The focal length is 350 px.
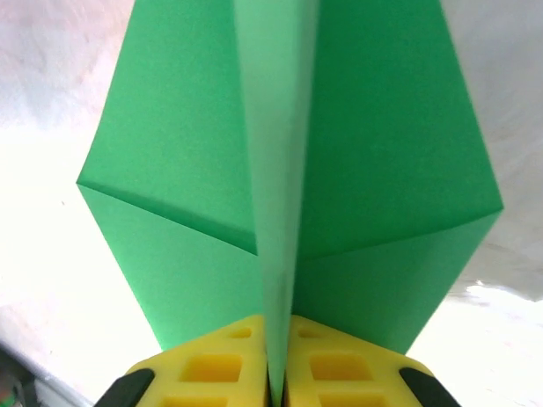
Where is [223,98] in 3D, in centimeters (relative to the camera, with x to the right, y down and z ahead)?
(-1.1, -2.5, 8.1)

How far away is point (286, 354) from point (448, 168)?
5.4 centimetres

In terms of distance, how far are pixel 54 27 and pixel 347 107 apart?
0.147 metres

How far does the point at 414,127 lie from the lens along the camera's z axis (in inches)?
3.04

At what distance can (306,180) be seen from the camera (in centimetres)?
8.1

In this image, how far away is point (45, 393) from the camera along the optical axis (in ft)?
0.922

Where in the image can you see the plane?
(282, 148)

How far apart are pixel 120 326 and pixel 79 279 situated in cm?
3.8

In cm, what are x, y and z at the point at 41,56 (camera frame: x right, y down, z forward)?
(-10.9, -7.0, 16.1)

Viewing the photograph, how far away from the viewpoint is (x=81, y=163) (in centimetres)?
17.0

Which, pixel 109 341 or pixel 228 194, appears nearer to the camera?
pixel 228 194

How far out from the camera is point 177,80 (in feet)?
0.268

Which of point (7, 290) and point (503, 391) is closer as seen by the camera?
point (503, 391)

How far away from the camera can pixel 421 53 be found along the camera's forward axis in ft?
0.250

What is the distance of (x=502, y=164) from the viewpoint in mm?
88

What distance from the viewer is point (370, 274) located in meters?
0.082

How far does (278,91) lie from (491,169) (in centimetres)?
5.3

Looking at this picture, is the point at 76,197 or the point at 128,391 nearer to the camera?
the point at 128,391
